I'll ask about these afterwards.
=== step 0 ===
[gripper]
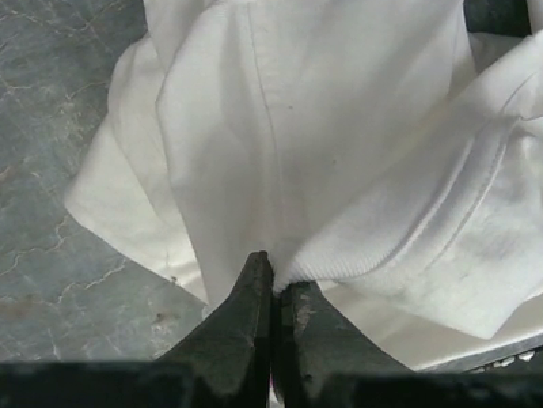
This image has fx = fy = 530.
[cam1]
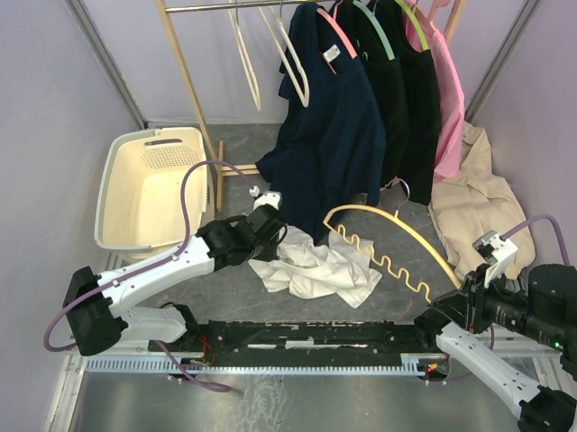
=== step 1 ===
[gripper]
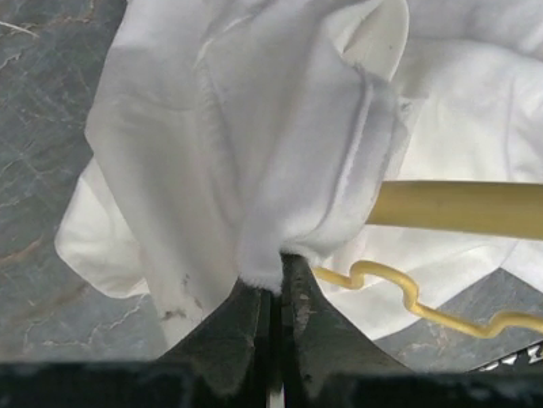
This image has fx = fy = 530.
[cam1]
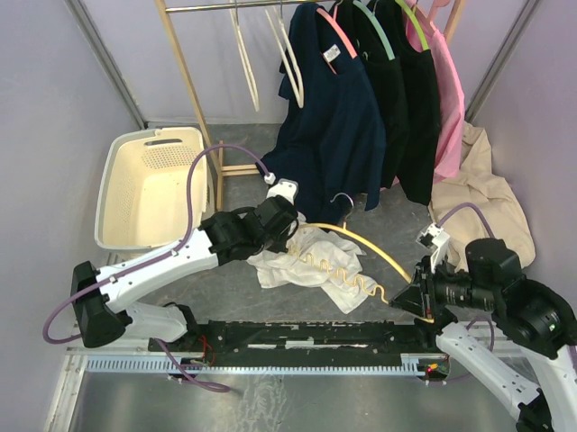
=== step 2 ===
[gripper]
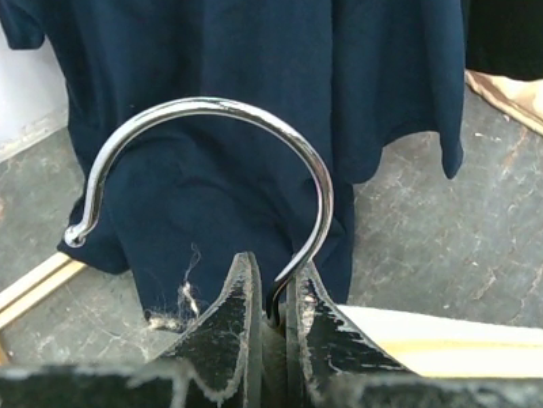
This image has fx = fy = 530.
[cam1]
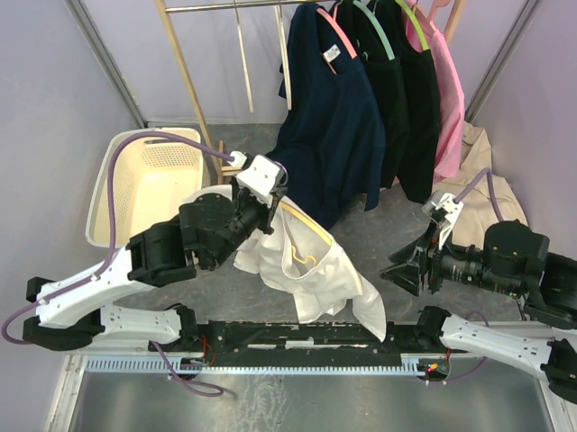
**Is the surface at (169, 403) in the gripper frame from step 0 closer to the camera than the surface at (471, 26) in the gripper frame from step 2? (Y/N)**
Y.

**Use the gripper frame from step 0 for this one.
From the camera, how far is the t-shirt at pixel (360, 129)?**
0.16 meters.

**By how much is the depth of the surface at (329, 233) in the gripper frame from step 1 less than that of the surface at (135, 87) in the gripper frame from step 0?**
0.08 meters.

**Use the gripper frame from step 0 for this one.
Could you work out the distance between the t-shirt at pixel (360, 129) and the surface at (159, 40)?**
0.09 meters.

